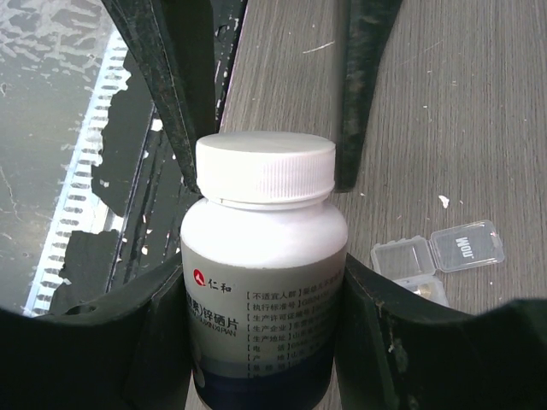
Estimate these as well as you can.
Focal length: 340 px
> What's the length of the vector from the spot at (178, 88) to the spot at (275, 190) (inches)?
1.5 inches
> What distance separates the spot at (275, 190) from the camera (inches)?
3.2 inches
> What distance is the spot at (297, 343) from the camera at (inches)?
3.5 inches
> Which of the spot at (38, 131) and the spot at (178, 88) is at the greater distance from the camera?
the spot at (38, 131)
> How far would I have to move to get from the spot at (408, 190) to the spot at (100, 103) in a straight line (inches)?
11.3 inches
